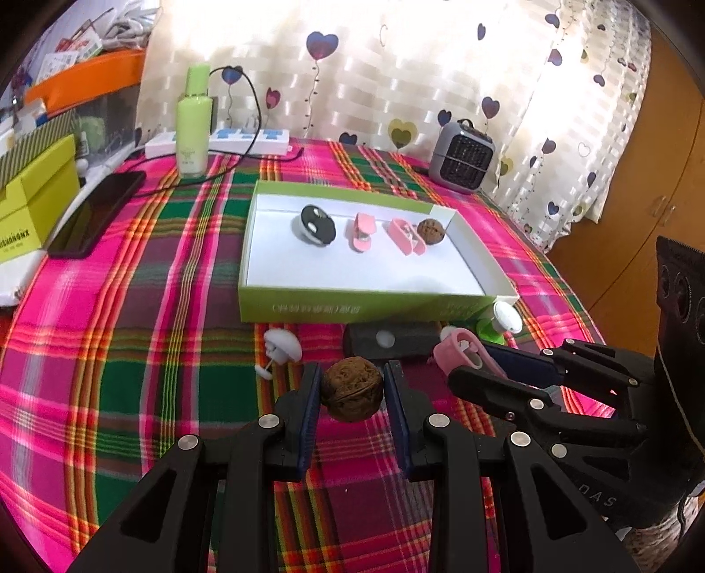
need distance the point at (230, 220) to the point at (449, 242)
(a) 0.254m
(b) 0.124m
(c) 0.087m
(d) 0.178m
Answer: (a) 0.254m
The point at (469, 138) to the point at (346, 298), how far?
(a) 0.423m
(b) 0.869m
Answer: (a) 0.423m
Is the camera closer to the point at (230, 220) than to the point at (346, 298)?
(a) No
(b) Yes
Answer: (a) No
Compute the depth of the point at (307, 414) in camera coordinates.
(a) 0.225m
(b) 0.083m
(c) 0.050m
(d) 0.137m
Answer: (b) 0.083m
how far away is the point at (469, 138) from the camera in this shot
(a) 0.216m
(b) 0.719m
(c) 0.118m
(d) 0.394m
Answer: (d) 0.394m
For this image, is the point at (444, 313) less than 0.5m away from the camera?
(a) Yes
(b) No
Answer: (a) Yes
